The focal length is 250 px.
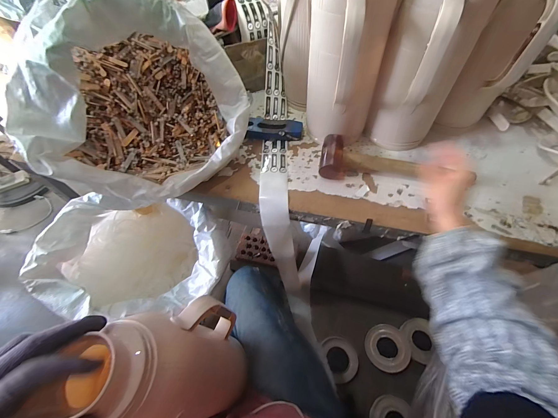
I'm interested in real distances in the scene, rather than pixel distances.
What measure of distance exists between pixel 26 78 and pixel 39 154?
0.118 metres

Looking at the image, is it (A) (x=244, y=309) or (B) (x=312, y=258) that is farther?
(B) (x=312, y=258)

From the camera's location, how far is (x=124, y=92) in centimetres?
52.8

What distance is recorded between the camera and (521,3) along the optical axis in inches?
14.62

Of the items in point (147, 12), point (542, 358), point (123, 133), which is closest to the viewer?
point (542, 358)

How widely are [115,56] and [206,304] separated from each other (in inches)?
22.64

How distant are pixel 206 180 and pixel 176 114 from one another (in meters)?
0.177

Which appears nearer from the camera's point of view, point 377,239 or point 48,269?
point 48,269

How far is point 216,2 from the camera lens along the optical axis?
691mm

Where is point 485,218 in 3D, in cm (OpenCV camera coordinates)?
(37.2, 1.8, 44.2)

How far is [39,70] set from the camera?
37.5cm

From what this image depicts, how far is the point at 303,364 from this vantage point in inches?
18.21

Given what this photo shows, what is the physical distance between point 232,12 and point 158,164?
42.7cm

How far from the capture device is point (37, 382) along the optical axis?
0.622 feet

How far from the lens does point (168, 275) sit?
0.673 meters

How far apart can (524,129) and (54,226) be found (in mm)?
1093

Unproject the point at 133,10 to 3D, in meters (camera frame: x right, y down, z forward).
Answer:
(-0.240, -0.328, 0.407)

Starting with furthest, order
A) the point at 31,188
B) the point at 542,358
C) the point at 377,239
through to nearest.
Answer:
the point at 31,188
the point at 377,239
the point at 542,358

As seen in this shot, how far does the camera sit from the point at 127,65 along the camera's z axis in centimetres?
54.7

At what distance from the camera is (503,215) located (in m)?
0.443

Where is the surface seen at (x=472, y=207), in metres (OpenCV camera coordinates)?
(0.359, -0.003, 0.456)

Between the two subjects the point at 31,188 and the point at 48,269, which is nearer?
the point at 48,269

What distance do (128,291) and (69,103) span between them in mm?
450
